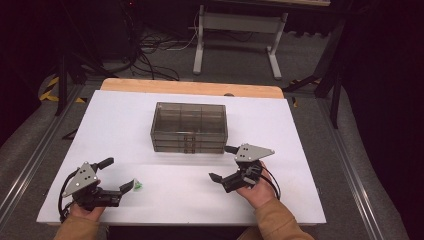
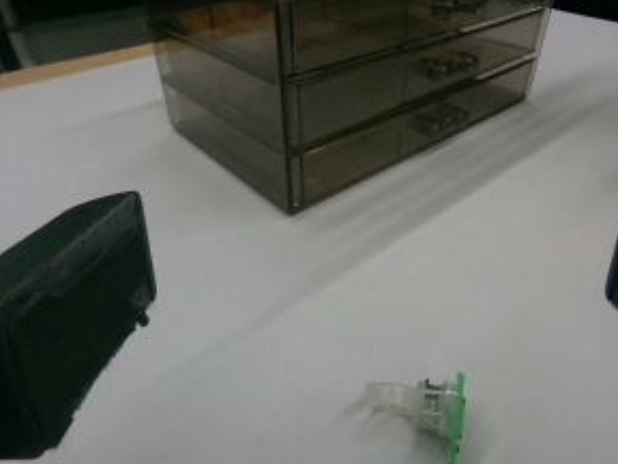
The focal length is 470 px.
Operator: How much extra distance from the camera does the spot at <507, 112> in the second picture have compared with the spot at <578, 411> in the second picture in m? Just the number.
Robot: 0.184
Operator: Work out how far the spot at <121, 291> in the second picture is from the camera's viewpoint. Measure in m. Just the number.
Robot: 0.082
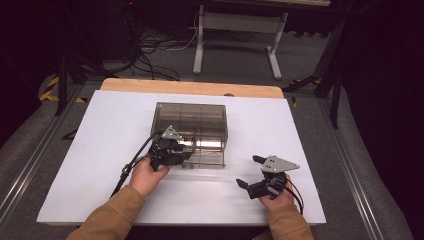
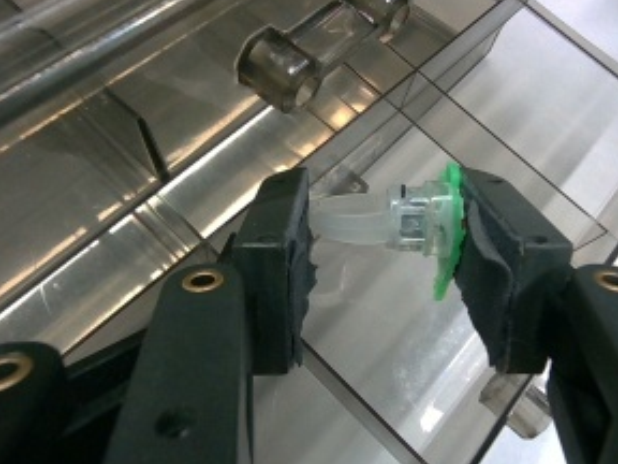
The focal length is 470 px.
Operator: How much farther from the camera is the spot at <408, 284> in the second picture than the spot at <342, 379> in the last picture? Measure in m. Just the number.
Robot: 0.062
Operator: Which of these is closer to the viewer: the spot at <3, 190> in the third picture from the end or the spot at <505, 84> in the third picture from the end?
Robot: spot at <3, 190> in the third picture from the end
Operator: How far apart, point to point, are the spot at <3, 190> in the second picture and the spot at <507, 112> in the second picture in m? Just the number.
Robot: 0.331
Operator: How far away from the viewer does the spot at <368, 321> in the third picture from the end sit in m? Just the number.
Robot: 0.188
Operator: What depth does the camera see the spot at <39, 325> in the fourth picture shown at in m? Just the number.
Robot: 0.146
